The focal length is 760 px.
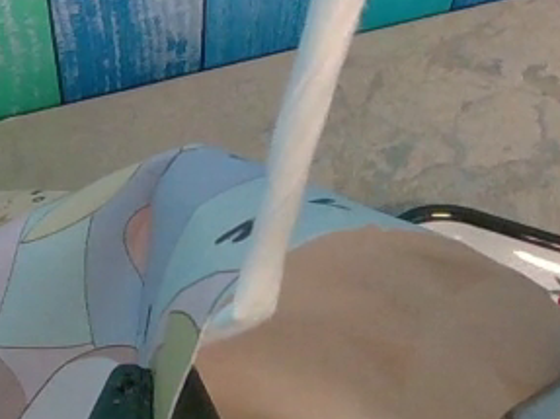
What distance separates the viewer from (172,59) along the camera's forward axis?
0.481 m

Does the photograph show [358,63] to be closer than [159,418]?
No

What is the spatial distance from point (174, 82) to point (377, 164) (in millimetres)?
133

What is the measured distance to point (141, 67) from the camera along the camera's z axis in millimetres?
475

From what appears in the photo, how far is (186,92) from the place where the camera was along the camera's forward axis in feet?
1.528

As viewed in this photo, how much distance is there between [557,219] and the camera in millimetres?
441

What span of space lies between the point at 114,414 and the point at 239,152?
0.368 metres

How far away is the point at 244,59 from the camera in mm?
508

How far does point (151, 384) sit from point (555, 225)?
15.24 inches

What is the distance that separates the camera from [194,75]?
0.476 m

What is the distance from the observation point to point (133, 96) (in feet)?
1.508

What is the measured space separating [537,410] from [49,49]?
37.9 centimetres

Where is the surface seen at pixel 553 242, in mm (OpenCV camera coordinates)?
(136, 16, 416)

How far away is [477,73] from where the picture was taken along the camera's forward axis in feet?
1.648

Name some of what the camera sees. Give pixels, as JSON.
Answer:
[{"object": "paper bag", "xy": [8, 295]}]

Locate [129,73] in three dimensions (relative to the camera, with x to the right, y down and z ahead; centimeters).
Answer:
(-9.5, -8.7, 47.4)
